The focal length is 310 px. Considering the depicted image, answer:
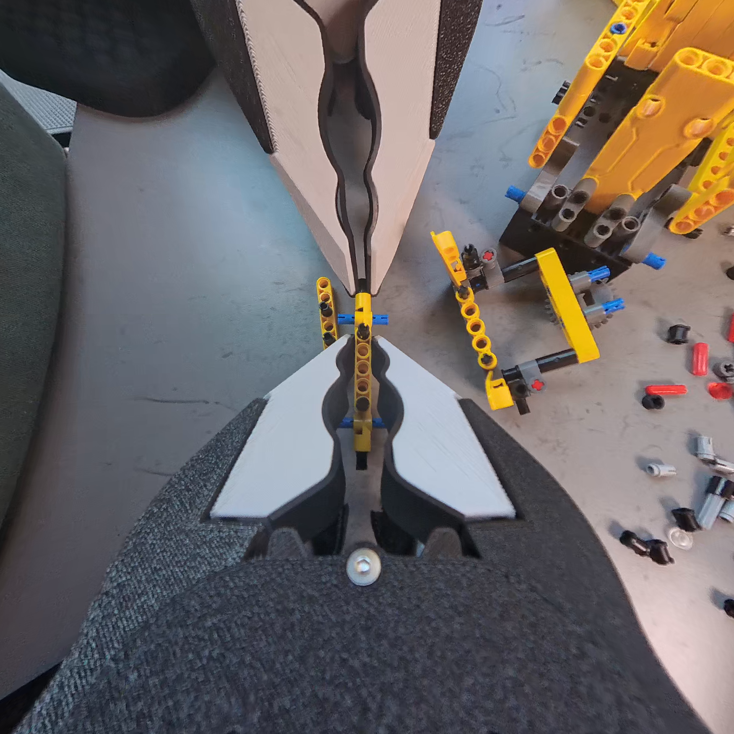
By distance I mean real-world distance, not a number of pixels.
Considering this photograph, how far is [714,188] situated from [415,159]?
4.32 inches

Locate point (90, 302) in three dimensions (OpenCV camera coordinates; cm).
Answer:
(-16.1, -3.7, 17.9)

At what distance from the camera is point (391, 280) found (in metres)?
0.171

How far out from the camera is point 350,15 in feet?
0.379

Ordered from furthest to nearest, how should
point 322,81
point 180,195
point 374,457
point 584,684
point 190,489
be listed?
point 180,195
point 374,457
point 322,81
point 190,489
point 584,684

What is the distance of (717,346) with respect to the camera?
6.03 inches

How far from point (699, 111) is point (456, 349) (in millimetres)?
112

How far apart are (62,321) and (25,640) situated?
161mm

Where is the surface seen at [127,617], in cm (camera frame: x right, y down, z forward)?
(-3.8, 4.0, 4.9)

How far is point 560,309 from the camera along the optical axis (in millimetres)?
140

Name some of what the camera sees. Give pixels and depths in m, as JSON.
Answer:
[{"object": "loose yellow holed beam", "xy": [325, 309], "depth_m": 0.156}, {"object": "large yellow-and-black model", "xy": [643, 131], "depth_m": 0.108}]

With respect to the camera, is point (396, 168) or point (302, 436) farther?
point (396, 168)

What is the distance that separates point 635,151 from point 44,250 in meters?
0.278

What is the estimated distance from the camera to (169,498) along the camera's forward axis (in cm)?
6.6

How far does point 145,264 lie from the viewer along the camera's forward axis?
182 mm

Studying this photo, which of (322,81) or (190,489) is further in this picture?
(322,81)

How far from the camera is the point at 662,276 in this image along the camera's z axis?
6.35 inches

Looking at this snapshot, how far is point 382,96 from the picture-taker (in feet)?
0.351
